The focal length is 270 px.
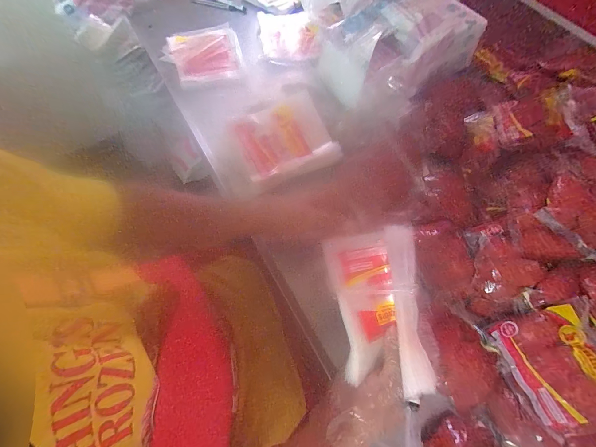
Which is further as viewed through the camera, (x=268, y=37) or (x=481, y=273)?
(x=268, y=37)

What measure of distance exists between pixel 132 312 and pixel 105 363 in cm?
5.5

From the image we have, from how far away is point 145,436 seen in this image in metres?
0.248

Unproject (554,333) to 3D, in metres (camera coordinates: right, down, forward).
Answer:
(0.332, 0.142, 0.346)

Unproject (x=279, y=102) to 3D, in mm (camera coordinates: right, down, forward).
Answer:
(-36, -238, 525)

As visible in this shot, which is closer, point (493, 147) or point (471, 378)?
point (471, 378)

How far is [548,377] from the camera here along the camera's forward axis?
0.328 meters

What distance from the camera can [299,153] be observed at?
0.516 metres

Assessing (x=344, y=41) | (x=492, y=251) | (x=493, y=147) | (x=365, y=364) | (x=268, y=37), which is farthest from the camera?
(x=268, y=37)

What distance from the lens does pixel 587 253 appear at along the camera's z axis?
37.0 cm

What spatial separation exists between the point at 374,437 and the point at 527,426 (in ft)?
0.668

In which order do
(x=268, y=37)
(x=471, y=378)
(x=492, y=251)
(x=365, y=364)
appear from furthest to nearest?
(x=268, y=37) → (x=492, y=251) → (x=471, y=378) → (x=365, y=364)

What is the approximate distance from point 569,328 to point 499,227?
15.7cm

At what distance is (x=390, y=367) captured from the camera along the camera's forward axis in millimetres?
317

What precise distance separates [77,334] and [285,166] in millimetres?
378

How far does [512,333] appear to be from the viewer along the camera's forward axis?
369mm

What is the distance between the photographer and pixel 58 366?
8.14 inches

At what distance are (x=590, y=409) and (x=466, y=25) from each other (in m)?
0.664

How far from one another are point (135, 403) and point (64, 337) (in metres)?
0.092

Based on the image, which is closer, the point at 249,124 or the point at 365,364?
the point at 365,364

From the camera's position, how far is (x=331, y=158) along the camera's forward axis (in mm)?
507

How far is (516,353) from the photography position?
0.359 meters

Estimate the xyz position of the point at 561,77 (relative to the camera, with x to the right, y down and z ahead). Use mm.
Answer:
(548, -304, 554)
